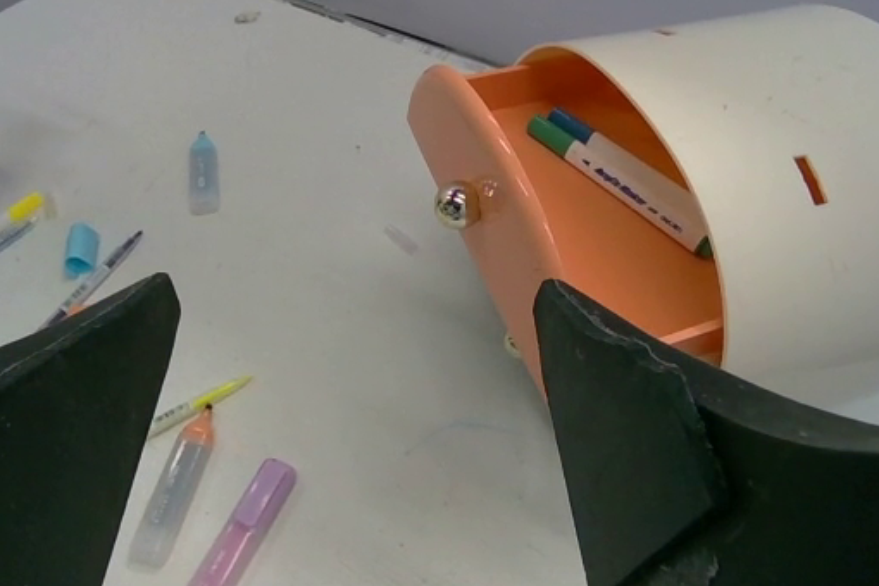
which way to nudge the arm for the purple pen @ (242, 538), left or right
left

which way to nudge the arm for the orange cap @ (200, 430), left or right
left

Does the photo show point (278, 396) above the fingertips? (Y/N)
N

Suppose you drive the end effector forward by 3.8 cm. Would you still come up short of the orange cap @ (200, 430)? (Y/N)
Y

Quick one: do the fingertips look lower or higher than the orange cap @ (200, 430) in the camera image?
higher

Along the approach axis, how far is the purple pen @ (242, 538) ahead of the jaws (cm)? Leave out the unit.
2.5

